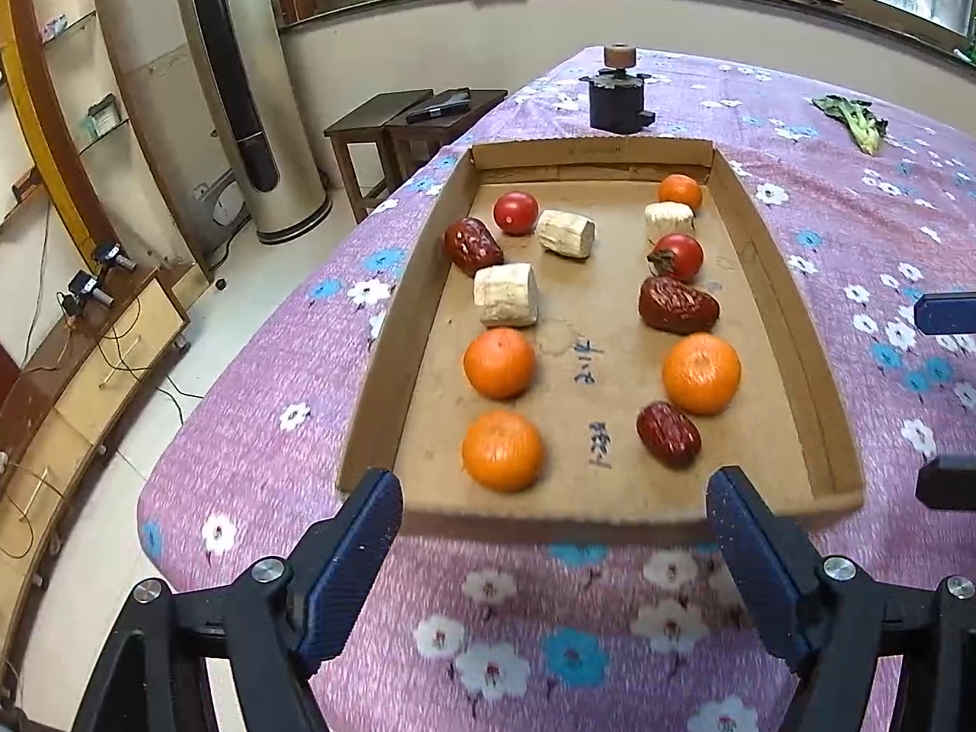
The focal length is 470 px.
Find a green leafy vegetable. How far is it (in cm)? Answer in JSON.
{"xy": [865, 127], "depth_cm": 44.2}
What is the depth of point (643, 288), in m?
0.242
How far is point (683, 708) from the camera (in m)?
0.125
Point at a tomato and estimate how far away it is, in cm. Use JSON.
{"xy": [675, 254], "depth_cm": 26.0}
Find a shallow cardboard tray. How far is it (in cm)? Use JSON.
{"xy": [786, 426], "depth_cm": 20.8}
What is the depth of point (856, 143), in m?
0.449
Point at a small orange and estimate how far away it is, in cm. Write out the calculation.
Position in the image: (700, 372)
Endpoints: (683, 410), (719, 338)
Size in pixels = √((719 - 683)² + (410 - 338)²) = 80 px
Physical size ≈ 3.7 cm
Depth = focal length · physical size / size in pixels = 470 · 3.7 / 80 = 21.7 cm
